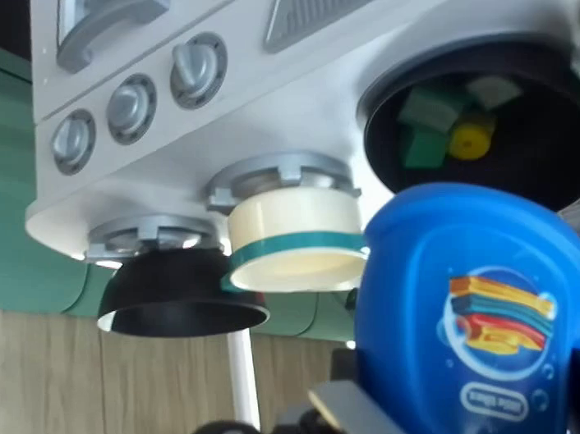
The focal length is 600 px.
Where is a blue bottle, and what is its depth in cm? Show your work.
Location: (482, 292)
Edge pixels: (357, 341), (569, 355)
Size in the image = √((569 − 357)² + (355 − 341)²) = 212 px
Real size ≈ 5.3 cm
Depth = focal length × real size ÷ size in the image = 600 × 5.3 ÷ 212 = 15.0 cm
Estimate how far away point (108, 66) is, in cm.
50.0
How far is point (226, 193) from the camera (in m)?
0.504
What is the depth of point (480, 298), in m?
0.148
